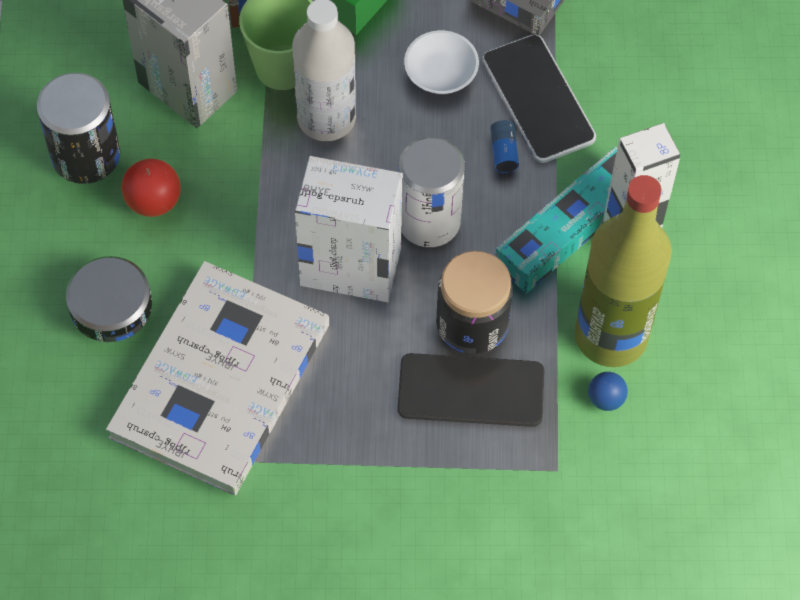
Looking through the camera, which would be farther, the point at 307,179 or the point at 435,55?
the point at 435,55

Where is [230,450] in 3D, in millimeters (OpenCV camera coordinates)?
(-167, 148, 2079)

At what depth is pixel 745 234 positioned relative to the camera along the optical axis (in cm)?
221.9

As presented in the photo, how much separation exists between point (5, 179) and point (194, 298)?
259 millimetres

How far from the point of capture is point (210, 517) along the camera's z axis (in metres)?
2.073

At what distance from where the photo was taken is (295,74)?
2184 millimetres

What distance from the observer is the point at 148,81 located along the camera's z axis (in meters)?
2.269

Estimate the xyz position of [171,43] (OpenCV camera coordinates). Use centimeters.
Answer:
(-23.2, -26.1, 214.5)

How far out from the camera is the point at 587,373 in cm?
214.6

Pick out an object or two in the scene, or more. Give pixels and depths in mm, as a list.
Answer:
- box (349, 228): 2051 mm
- can (79, 128): 2141 mm

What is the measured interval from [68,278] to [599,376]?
0.558m

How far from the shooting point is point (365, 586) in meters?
2.043

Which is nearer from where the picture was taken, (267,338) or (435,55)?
(267,338)

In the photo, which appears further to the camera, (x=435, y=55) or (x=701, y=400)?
(x=435, y=55)

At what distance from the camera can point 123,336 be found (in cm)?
214.7

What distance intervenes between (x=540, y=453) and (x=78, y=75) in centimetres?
61.0

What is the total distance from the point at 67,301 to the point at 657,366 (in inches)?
23.74

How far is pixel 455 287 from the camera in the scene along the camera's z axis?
207.9 cm
